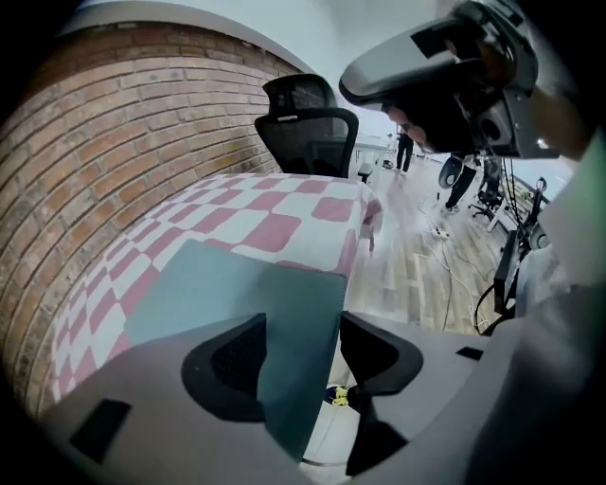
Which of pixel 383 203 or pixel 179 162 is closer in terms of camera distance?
pixel 179 162

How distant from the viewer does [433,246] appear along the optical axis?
113.3cm

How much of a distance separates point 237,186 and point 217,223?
19.0cm

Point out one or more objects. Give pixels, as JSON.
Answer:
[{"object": "brick wall", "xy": [104, 143]}]

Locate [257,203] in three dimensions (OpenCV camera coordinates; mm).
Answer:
(-92, -84, 281)

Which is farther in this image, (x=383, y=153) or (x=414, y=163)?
(x=414, y=163)

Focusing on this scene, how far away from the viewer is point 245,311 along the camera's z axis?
120 millimetres

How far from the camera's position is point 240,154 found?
0.638 metres

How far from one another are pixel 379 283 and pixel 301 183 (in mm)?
919

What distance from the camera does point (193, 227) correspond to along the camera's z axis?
0.235 meters

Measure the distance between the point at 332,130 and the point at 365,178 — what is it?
484 millimetres

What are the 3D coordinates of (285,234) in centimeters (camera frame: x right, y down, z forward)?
(-2.4, -1.4, 20.2)

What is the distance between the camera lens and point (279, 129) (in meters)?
0.533

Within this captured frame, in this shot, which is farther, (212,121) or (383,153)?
(383,153)

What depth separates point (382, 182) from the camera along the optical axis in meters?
2.333

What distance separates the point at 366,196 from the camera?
342 millimetres

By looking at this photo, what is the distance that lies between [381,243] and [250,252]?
4.278ft

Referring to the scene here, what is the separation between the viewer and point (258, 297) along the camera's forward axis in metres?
0.127
